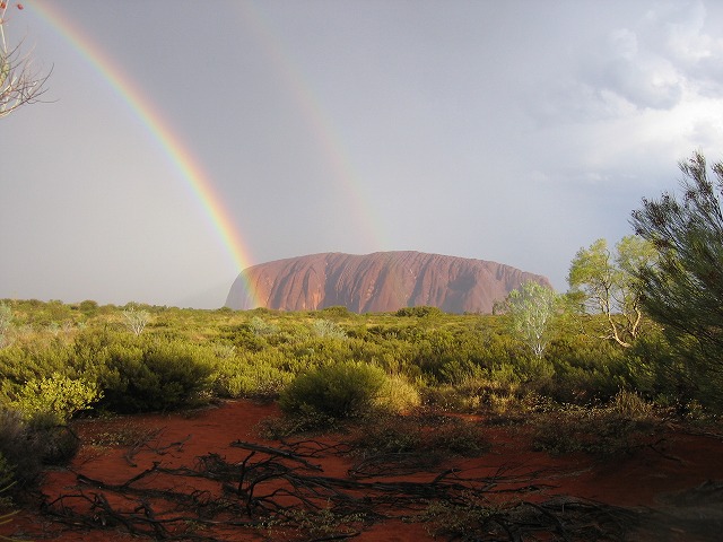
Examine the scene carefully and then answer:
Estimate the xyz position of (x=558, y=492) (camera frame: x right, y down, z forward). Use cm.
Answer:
(179, 201, 418)

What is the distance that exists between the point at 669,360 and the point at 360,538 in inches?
143

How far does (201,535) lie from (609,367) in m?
7.43

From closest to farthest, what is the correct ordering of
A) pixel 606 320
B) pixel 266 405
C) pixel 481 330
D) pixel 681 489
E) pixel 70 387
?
pixel 681 489
pixel 70 387
pixel 266 405
pixel 606 320
pixel 481 330

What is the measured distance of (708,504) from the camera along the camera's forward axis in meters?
3.18

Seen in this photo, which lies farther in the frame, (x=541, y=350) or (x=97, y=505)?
(x=541, y=350)

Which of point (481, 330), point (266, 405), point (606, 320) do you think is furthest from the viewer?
point (481, 330)

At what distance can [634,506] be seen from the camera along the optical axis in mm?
3523

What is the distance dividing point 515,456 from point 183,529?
3.89 meters

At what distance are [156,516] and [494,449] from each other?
4.04 meters

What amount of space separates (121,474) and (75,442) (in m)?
1.04

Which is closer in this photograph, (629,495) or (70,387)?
(629,495)

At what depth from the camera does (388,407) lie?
8.34m

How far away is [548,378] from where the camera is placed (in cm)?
881

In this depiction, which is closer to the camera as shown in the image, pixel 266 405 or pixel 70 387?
pixel 70 387

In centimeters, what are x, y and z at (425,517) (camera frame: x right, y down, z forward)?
(51, 196, 367)

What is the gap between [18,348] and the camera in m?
10.4

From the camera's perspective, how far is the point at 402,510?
13.1 feet

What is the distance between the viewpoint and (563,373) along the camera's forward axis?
9.70 metres

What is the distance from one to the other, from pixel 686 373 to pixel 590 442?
4.40 feet

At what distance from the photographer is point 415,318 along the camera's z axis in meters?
38.8

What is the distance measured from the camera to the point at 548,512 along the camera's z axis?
3217 mm

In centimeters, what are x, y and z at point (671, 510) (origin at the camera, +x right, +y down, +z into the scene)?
(214, 165, 318)
